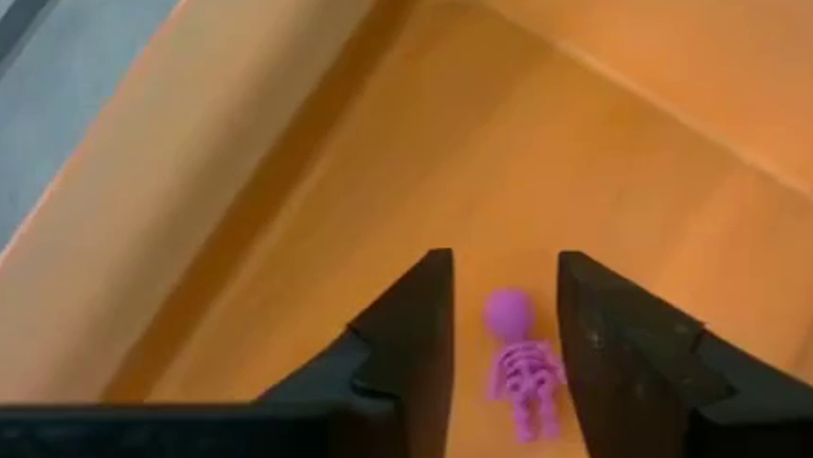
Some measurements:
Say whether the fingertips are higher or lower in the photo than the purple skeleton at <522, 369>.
The fingertips are higher in the photo.
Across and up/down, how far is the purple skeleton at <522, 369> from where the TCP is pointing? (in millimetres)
Adjust 6mm to the right and 36mm down.
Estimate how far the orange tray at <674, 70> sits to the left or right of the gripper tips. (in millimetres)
Something like 40mm to the right.
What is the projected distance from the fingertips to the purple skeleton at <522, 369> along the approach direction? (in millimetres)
20mm in the pointing direction.
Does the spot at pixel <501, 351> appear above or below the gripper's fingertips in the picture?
In the picture, the spot at pixel <501, 351> is below the gripper's fingertips.
